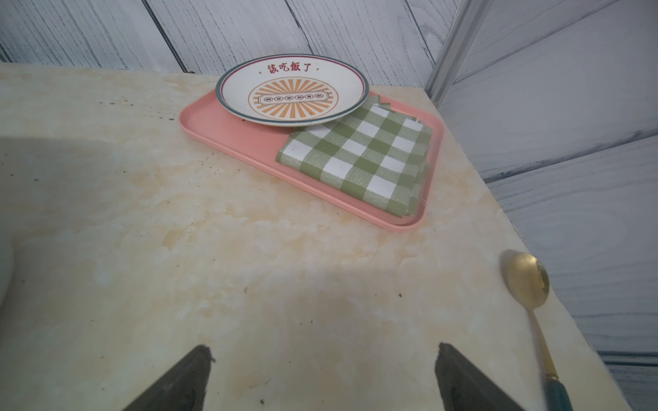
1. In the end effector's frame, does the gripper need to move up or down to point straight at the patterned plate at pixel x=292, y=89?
Up
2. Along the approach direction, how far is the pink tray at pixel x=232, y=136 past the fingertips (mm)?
About 223 millimetres
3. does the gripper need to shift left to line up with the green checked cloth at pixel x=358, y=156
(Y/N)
N
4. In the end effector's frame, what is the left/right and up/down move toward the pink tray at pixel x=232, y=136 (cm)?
11 centimetres left, 4 centimetres up
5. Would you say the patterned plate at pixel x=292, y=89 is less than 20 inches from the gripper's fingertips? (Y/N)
Y
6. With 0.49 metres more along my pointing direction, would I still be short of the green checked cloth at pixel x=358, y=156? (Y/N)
N
